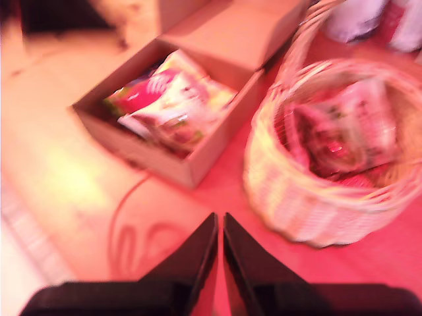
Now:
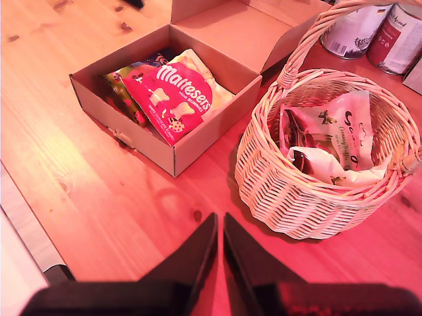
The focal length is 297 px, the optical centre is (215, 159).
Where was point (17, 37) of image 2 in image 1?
[20, 71]
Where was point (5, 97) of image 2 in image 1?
[15, 132]
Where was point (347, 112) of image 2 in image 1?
[361, 102]
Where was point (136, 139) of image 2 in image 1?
[148, 158]
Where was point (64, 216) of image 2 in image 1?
[83, 245]
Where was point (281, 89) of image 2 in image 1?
[286, 89]
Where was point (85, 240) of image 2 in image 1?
[105, 268]
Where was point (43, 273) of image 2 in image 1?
hidden
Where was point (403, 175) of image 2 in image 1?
out of view
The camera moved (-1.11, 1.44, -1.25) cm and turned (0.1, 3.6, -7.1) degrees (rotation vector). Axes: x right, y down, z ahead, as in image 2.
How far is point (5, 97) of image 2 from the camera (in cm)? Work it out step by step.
Match in image 1: (15, 132)
Lens distortion: small
With the camera's turn undone = (15, 132) rotated by (-0.1, -3.6, 7.1) degrees = (-8, 104)
Shift in x = -8 - 5 = -13 px
Pixels from centre = -8 - 215 = -223 px
Depth = (focal length * move right - pixels from centre * move ahead) / shift = (297 * (-1.11) - (-223) * (-1.25)) / (-13) = (-329.67 - 278.75) / (-13) = -608.42 / (-13) = 46.8 cm
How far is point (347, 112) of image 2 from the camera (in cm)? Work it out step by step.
Match in image 1: (361, 102)
Lens distortion: small
With the camera's turn undone = (361, 102) rotated by (-0.1, -3.6, 7.1) degrees = (344, 121)
Shift in y = 121 - 112 = 9 px, too small to triangulate
Depth by eye ≈ 40.3 cm
